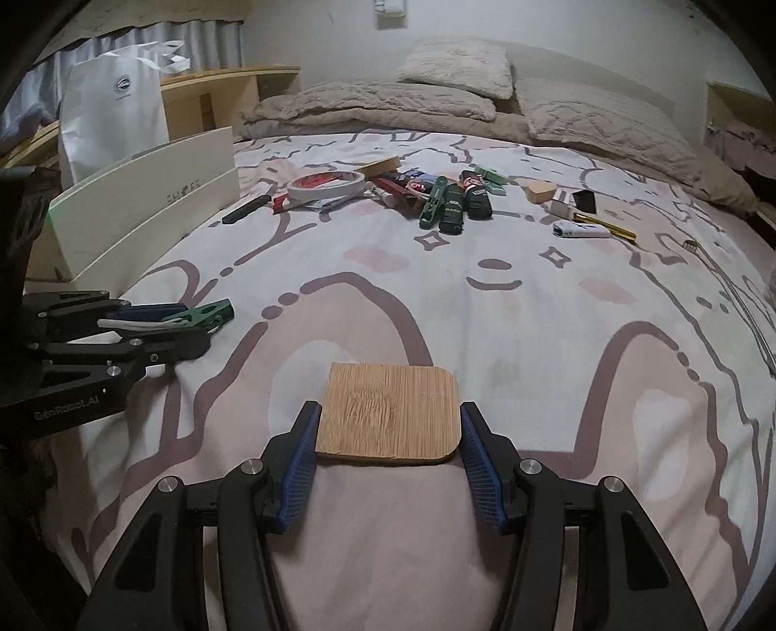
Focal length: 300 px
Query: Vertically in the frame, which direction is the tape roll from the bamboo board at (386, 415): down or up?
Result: Up
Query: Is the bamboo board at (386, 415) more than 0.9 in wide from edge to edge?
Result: Yes
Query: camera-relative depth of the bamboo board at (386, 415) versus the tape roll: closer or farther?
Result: Closer
